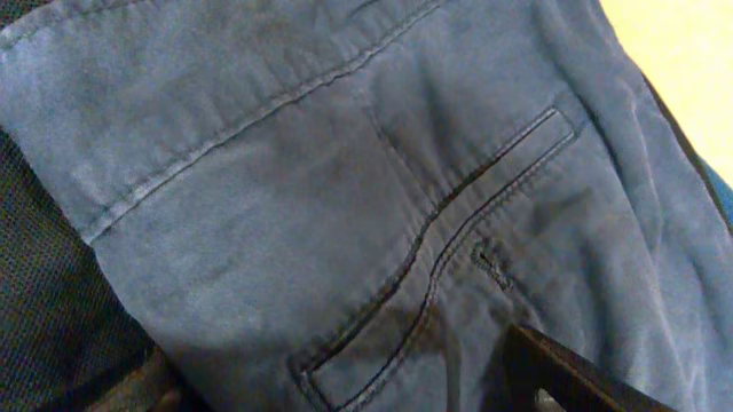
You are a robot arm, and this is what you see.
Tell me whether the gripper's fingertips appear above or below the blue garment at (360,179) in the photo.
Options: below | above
below

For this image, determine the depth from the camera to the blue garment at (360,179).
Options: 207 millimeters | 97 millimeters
97 millimeters

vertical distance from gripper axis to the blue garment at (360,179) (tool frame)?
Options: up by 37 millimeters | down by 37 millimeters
up by 37 millimeters

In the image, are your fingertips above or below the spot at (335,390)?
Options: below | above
above

